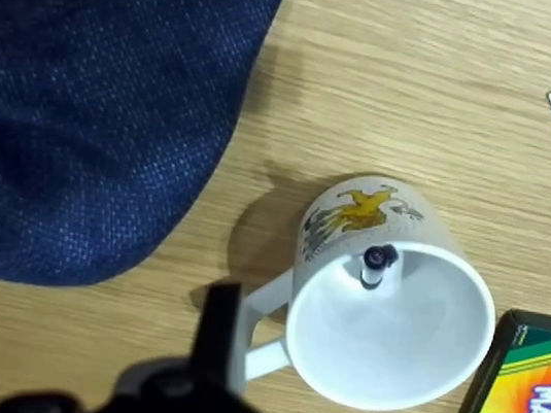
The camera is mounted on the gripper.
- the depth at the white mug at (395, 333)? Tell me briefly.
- Looks like 0.387 meters.
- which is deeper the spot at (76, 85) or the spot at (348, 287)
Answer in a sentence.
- The spot at (348, 287) is more distant.
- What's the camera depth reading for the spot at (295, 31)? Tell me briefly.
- Approximately 0.369 meters.
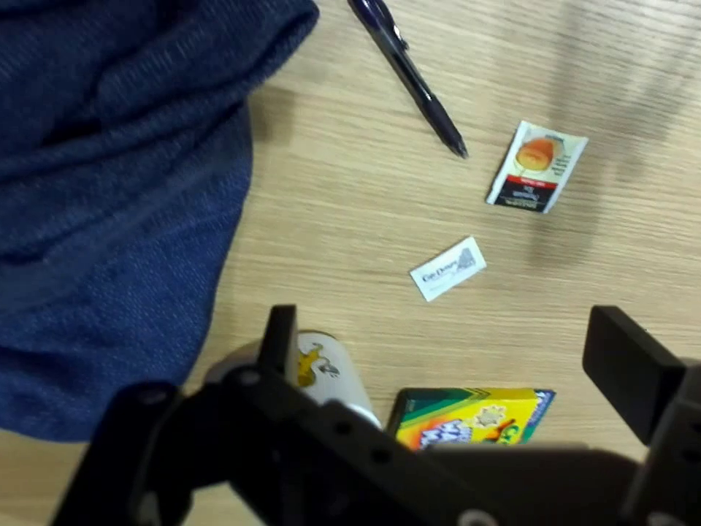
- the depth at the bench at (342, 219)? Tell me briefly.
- Looks like 0.401 meters.
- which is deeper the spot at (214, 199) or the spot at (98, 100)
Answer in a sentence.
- The spot at (214, 199) is more distant.
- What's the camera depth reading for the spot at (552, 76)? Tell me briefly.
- Approximately 0.370 meters.
